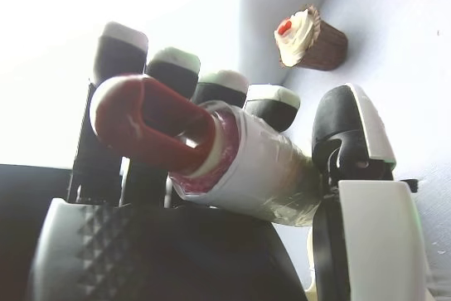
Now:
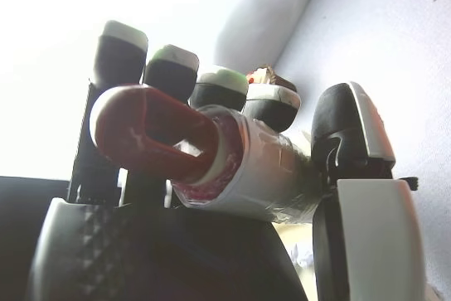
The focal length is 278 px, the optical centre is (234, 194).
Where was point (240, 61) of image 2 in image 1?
[270, 17]
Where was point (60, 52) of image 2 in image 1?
[63, 20]
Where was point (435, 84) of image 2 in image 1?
out of view
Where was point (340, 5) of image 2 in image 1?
out of view
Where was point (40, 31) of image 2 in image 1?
out of view
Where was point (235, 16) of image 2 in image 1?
out of view
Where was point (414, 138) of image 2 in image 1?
out of view
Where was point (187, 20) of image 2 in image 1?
out of view
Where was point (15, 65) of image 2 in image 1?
[17, 38]
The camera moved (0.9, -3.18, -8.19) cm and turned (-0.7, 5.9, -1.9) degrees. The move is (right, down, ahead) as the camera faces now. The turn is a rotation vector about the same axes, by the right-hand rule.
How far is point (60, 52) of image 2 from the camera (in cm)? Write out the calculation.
Same point in image 1: (63, 20)
Lens distortion: too large to triangulate
Estimated depth ≈ 43.0 cm
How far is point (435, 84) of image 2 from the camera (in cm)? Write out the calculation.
Same point in image 1: out of view, so can't triangulate
Estimated depth ≈ 25.6 cm
